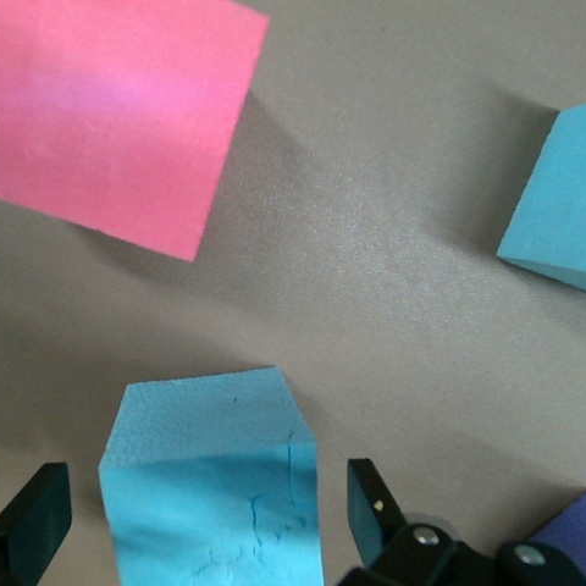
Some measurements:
Suppose the robot spins its wrist half a turn around the camera's viewing axis. Would the cyan block at column 209, row 463 then appear right or left of the pink block at column 100, row 106?

left

Suppose the picture is drawn on a screen starting at its bottom row. Which shows up first, the pink block at column 100, row 106 or the cyan block at column 209, row 463?

the cyan block

With x set to the pink block at column 100, row 106's center column, would img[:, x:] contain the cyan block at column 209, row 463's center?

yes

